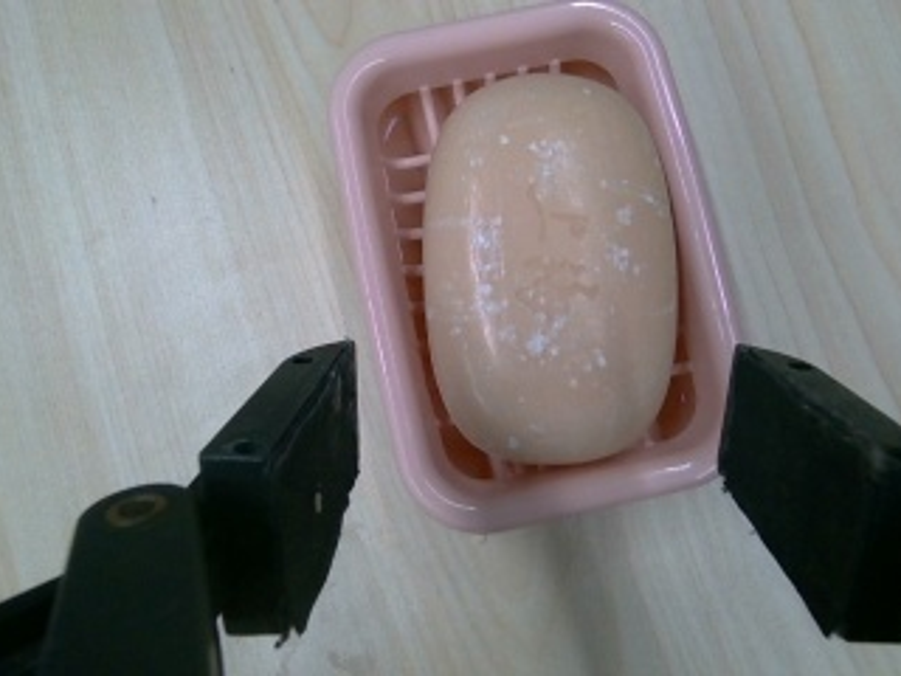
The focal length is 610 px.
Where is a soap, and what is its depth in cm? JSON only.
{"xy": [550, 266], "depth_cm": 13.2}
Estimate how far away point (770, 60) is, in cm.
18.4
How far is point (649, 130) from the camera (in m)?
0.14
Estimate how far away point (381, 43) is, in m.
0.15
